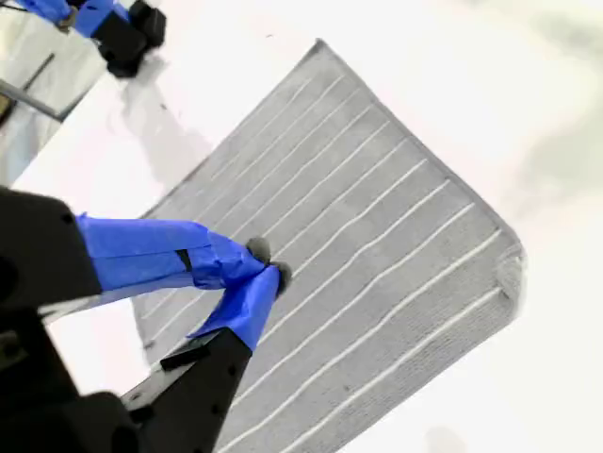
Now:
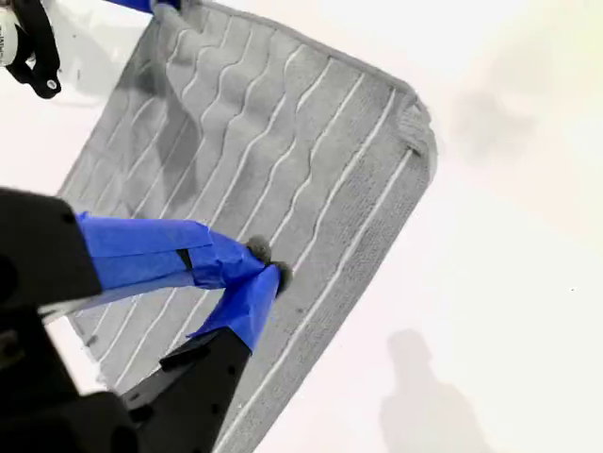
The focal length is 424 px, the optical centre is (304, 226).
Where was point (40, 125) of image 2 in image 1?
[114, 140]
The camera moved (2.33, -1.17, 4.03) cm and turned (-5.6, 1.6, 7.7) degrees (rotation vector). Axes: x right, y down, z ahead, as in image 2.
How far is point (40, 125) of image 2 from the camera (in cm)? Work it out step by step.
Match in image 1: (114, 140)
Lens distortion: small
Without the rotation = (114, 140) rotated by (5.6, -1.6, -7.7) degrees = (82, 123)
Parallax in x = 82 - 40 = 42 px
Pixels from centre = 82 - 304 = -222 px
Depth = (focal length × move right - pixels from centre × move ahead) / parallax = (424 × 2.33 - (-222) × 4.03) / 42 = (987.92 - (-894.66)) / 42 = 1882.58 / 42 = 44.8 cm
